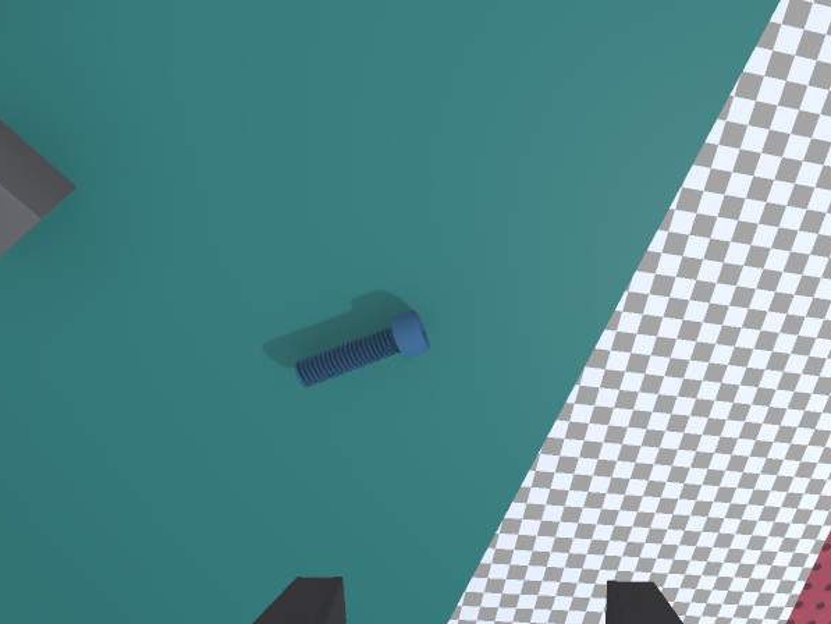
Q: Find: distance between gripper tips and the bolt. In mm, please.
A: 135
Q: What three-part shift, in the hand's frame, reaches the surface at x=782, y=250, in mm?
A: 102 right / 31 up / 163 forward
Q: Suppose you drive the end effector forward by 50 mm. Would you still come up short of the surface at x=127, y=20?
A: Yes.
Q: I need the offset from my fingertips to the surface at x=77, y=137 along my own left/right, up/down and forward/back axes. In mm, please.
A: 124 left / 74 up / 113 forward
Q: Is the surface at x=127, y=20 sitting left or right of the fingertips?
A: left
